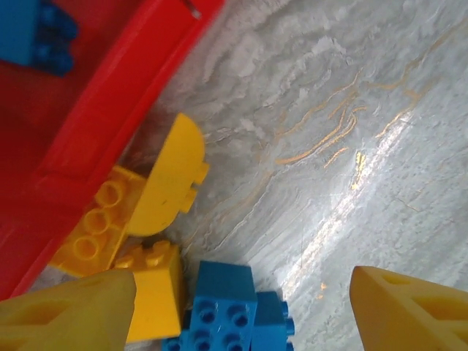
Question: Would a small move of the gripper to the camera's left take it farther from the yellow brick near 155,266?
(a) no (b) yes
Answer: a

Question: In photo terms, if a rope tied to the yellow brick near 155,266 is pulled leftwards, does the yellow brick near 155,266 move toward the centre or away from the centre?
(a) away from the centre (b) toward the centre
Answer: a

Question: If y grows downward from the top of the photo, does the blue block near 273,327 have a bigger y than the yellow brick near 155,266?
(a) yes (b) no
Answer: a

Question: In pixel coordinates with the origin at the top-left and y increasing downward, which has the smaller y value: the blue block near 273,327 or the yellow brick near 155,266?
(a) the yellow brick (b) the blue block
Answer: a

